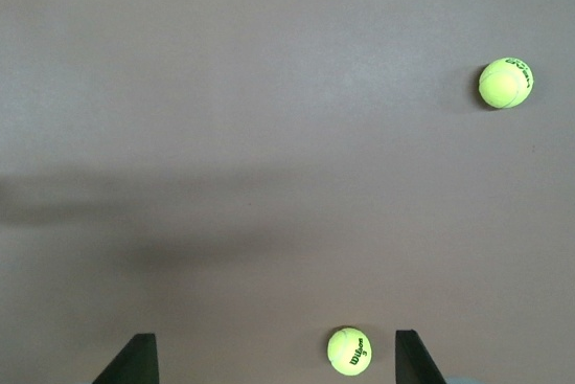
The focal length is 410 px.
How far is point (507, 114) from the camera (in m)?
0.589
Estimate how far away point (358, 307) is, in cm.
65.4
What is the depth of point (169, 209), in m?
0.628
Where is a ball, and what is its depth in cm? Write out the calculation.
Position in the image: (506, 78)
Endpoints: (488, 65), (523, 100)
Apparent size = √((523 - 488)² + (100 - 65)²) = 49 px
True size ≈ 6.5 cm
Distance = focal length · true size / apparent size = 410 · 6.5 / 49 = 54.4 cm
